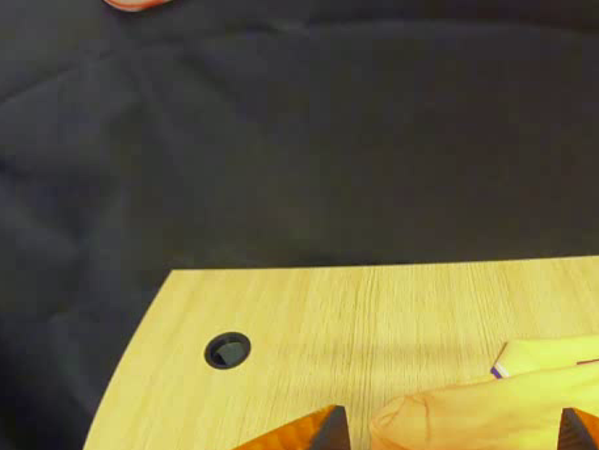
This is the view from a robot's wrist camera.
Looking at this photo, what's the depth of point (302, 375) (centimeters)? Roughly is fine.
40 cm.

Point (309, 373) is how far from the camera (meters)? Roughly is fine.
0.40 m.

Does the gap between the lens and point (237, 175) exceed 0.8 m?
No.

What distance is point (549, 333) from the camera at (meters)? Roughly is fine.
0.36 m.

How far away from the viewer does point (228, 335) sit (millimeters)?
480 mm.

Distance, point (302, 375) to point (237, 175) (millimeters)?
252 mm.

